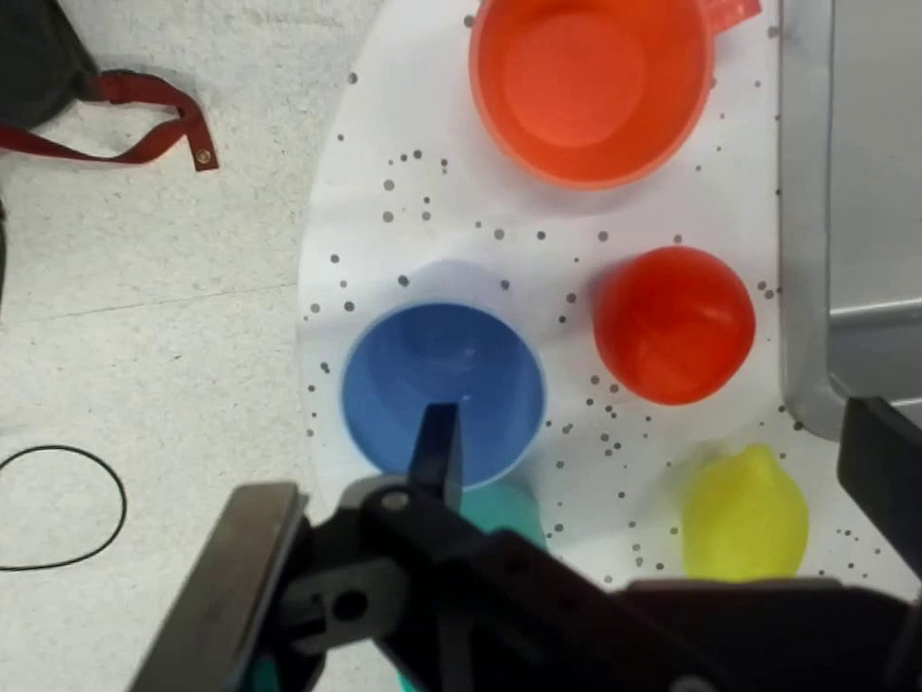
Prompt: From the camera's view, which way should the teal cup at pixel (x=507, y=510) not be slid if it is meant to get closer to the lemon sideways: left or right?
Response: left

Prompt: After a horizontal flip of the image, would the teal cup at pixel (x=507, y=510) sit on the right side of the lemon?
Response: yes

